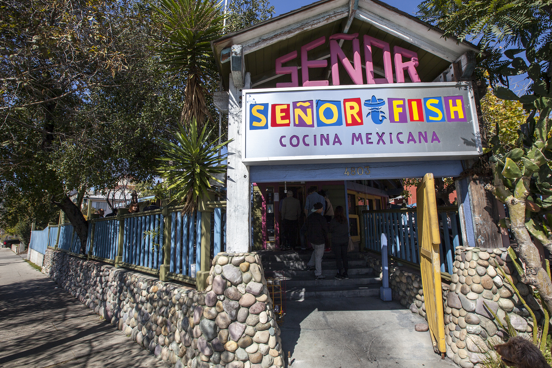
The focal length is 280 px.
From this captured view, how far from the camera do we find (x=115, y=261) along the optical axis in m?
6.57

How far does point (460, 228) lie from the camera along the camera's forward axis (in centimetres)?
435

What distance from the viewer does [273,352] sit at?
346cm

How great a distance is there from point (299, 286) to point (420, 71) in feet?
15.6

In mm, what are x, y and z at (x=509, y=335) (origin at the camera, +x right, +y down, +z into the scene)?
(2724, 1768, 3266)

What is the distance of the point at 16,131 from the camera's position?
22.0ft

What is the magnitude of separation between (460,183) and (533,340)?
2.00 meters

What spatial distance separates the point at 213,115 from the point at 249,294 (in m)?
5.35

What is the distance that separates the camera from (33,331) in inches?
226

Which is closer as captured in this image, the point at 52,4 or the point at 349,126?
the point at 349,126

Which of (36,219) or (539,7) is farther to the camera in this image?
(36,219)

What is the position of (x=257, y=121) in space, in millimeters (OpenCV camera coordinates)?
(-264, -896, 4007)

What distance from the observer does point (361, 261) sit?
22.5 feet

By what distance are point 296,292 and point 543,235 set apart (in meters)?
3.95

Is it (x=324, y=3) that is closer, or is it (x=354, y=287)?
(x=324, y=3)

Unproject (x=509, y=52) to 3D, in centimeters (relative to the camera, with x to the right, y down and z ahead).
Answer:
(311, -175, 371)

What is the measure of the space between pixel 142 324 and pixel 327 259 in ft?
13.9

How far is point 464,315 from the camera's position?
3552mm

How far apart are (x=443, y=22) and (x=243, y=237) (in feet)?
14.6

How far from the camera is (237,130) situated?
4124 mm

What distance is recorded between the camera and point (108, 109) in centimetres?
709

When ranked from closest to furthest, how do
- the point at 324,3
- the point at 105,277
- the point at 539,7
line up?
1. the point at 539,7
2. the point at 324,3
3. the point at 105,277

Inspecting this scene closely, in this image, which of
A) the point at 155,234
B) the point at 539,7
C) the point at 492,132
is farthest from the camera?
the point at 492,132
